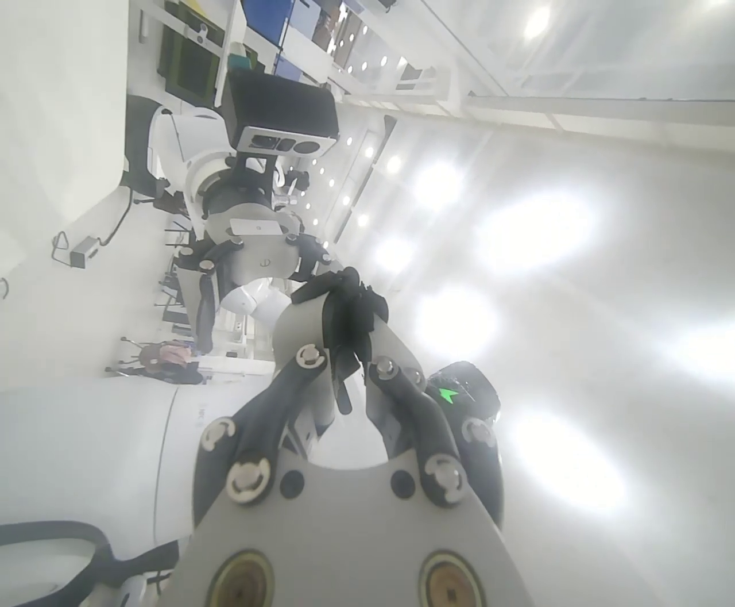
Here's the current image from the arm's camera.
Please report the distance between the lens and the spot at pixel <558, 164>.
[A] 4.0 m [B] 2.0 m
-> [A]
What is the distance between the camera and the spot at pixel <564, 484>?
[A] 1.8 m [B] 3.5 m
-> [B]
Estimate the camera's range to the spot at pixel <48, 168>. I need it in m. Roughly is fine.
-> 0.4 m
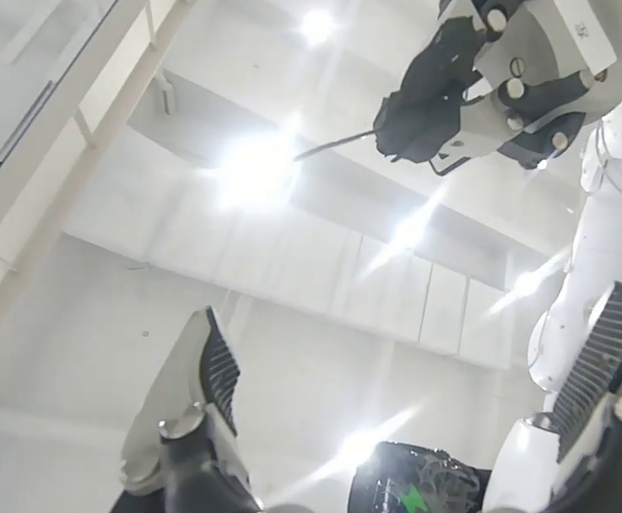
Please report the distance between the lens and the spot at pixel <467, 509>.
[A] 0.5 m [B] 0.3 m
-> [A]
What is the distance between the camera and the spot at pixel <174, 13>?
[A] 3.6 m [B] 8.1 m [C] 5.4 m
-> [C]
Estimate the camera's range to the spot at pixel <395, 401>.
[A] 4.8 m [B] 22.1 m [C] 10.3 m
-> [A]
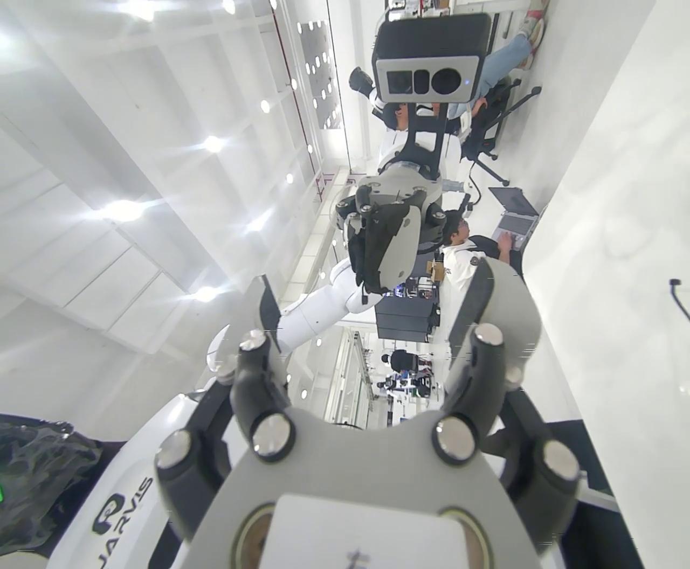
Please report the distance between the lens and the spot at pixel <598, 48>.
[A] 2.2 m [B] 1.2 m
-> [B]
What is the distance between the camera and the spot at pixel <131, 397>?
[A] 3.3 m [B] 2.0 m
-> [A]
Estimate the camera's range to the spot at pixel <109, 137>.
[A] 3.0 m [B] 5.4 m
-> [A]
